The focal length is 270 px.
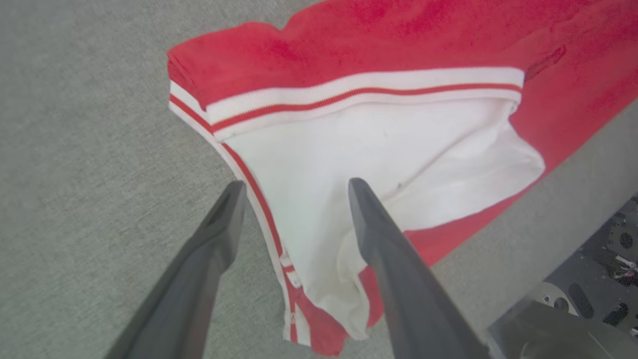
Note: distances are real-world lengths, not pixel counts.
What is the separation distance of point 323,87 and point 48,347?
0.684ft

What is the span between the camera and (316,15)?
14.8cm

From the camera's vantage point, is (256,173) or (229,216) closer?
(229,216)

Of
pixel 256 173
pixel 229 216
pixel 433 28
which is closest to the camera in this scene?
pixel 229 216

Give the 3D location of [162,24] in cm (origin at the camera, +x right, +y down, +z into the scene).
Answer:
(-9.7, -9.7, 15.4)

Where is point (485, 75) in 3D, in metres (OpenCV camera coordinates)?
(0.089, -0.056, 0.140)

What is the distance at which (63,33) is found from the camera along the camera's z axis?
0.495 feet

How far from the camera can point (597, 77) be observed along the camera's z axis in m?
0.167

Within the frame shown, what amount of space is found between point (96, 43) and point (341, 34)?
0.496 feet

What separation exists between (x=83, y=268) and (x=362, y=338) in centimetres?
16.2

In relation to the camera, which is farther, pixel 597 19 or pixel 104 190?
pixel 597 19

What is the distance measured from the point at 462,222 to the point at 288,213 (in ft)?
0.340

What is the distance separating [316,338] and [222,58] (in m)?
0.159

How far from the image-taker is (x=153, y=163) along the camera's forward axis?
0.146 meters

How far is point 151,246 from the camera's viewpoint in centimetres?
14.3

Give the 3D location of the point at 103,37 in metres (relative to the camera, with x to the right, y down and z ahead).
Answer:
(-0.134, -0.088, 0.151)

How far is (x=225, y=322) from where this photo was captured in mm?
146

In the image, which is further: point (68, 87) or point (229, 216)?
point (68, 87)

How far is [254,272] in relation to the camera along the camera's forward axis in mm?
149

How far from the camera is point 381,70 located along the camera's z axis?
14.3cm

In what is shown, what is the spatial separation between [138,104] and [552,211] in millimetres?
270

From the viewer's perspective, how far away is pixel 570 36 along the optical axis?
16.8cm

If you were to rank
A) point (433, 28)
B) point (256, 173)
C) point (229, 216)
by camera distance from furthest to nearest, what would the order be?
point (433, 28)
point (256, 173)
point (229, 216)
